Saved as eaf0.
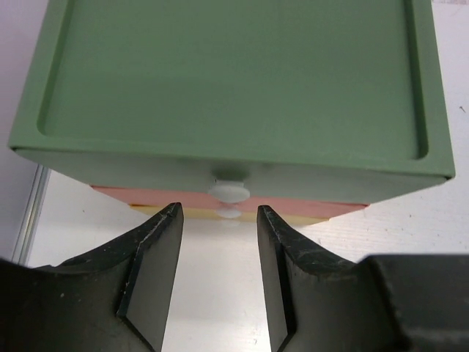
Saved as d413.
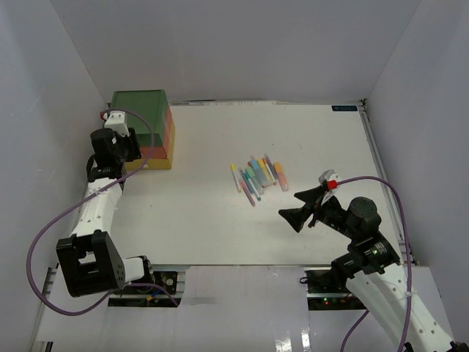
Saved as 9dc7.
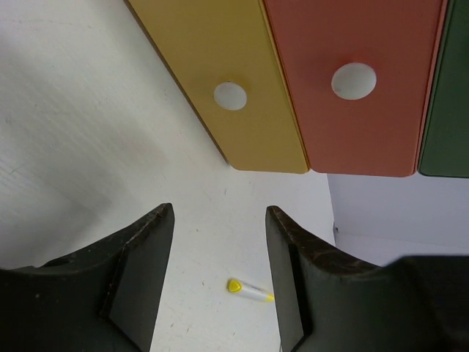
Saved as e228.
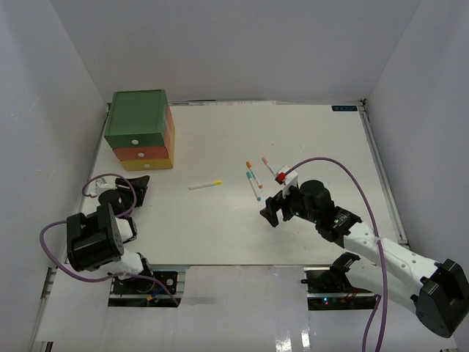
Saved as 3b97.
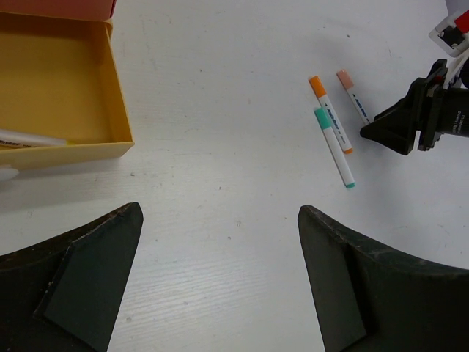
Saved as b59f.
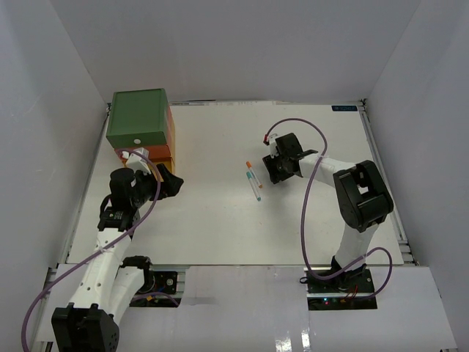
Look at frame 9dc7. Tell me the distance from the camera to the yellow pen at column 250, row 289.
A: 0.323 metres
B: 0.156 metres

A

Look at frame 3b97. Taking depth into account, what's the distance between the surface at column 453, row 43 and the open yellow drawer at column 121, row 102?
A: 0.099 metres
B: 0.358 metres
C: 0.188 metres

B

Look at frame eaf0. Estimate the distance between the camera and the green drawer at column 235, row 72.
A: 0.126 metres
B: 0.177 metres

A

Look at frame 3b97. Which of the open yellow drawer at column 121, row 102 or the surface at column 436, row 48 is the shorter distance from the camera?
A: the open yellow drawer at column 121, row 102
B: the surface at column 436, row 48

A

